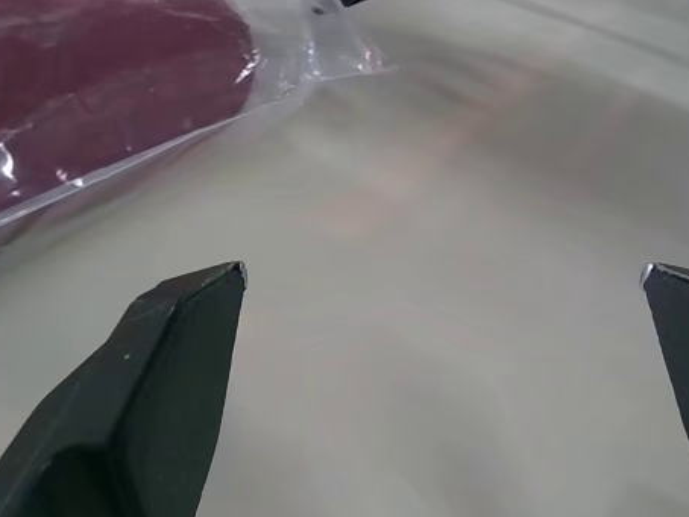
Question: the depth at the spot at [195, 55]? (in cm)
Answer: 19.8 centimeters

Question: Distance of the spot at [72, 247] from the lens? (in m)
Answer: 0.178 meters

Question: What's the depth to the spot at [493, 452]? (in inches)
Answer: 5.6 inches

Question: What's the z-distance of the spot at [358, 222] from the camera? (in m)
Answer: 0.192 meters

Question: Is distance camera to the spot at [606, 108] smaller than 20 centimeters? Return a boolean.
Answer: false

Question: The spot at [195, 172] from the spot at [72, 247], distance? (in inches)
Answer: 1.8 inches

